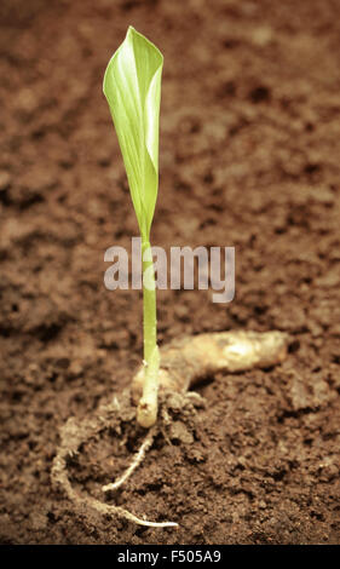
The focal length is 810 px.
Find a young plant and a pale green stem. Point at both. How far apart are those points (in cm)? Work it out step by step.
Young plant: pixel (143, 176), depth ≈ 24.2 cm
Pale green stem: pixel (149, 344), depth ≈ 26.2 cm
Difference in the image plane ≈ 5.2 cm
Depth difference = 26.2 - 24.2 = 2.0 cm
Total distance = √(difference in the image plane² + depth difference²) = √(5.2² + 2.0²) = 5.6 cm
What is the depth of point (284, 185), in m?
0.37
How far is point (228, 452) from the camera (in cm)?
26.9
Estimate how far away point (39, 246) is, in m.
0.35
